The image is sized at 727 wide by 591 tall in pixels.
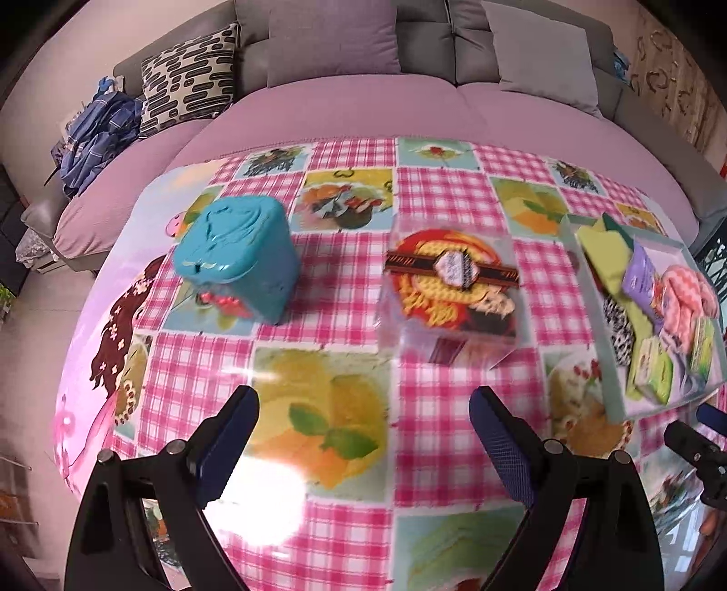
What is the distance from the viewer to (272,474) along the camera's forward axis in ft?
0.584

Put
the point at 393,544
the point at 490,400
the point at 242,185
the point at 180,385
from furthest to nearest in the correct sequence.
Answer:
the point at 242,185 > the point at 180,385 > the point at 393,544 > the point at 490,400

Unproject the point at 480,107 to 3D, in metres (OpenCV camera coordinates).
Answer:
(0.318, -0.554, 0.553)

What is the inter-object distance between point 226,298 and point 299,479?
146 millimetres

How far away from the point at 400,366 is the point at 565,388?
149 millimetres

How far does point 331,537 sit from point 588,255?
34.0cm

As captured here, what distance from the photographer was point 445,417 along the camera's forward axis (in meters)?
0.191

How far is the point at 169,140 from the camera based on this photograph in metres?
0.587

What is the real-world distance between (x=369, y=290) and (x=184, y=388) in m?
0.196

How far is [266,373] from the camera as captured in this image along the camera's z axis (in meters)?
0.217

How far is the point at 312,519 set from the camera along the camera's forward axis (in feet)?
0.520

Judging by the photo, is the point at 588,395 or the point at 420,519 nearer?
the point at 420,519

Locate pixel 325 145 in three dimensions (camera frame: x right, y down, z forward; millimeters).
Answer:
(-58, -261, 378)

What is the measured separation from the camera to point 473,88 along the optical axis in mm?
627

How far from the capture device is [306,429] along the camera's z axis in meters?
0.195

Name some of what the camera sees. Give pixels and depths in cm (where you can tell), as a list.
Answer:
- clear box (450, 299)
- tabletop (346, 522): 15.7 cm
- teal square tin (238, 257): 16.6 cm

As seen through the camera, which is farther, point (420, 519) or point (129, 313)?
point (129, 313)

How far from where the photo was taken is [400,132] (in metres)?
0.416
